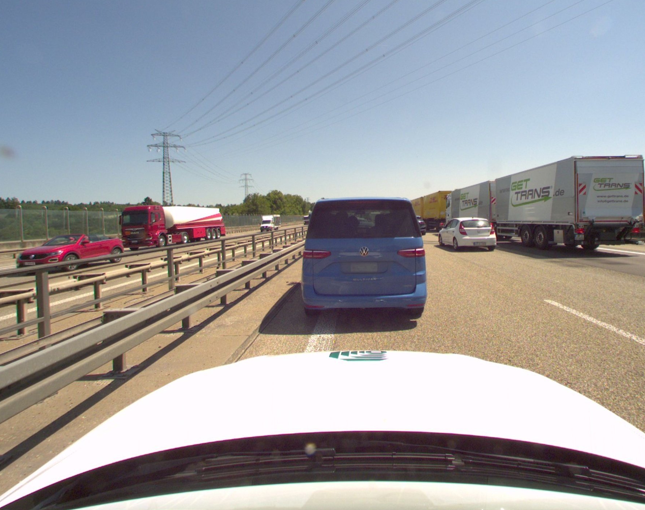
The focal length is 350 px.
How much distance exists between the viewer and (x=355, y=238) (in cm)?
489

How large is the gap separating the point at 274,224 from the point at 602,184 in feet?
192

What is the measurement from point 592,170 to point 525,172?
384 centimetres

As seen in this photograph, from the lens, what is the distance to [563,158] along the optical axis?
12.4 metres

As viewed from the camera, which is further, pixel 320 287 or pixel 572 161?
pixel 572 161

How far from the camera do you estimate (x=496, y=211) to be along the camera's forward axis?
1909cm

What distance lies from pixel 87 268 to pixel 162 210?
45.8 feet

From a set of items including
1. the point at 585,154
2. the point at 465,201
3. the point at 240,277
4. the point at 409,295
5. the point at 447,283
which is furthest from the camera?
the point at 465,201

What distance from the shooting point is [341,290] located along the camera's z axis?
5.00 m

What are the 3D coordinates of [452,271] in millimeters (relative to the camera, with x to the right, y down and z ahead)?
(3631, 454, 9500)

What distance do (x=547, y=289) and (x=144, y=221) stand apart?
92.7 feet

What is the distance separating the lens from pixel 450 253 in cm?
1436

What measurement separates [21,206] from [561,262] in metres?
33.5

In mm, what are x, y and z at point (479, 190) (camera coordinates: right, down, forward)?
(10319, -4125, 21832)

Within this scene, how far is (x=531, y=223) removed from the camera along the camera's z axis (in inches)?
616

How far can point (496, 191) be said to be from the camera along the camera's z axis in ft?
61.8

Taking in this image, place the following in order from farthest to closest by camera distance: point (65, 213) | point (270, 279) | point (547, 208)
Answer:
1. point (65, 213)
2. point (547, 208)
3. point (270, 279)

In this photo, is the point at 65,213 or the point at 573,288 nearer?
the point at 573,288

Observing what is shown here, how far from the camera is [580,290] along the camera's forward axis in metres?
6.78

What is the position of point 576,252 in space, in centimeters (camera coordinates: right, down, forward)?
(1026, -9, 1336)

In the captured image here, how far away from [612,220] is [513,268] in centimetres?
570

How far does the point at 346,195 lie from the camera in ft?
16.8

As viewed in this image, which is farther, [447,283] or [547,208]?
[547,208]
